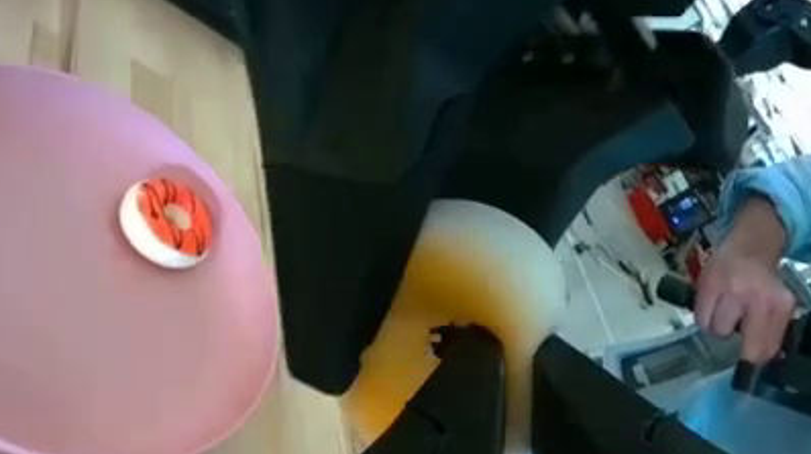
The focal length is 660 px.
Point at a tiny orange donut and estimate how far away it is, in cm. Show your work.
Pixel: (164, 212)
Opposite edges: (122, 200), (209, 244)
Size in pixels = sqrt((209 - 122)^2 + (244 - 200)^2) = 97 px
Real size ≈ 4.7 cm
Depth = focal length * real size / size in pixels = 660 * 4.7 / 97 = 32.0 cm
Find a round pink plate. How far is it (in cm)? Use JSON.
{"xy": [82, 355], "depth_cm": 27.9}
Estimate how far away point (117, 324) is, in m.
0.30
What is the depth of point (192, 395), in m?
0.30
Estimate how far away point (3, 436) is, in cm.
23.0
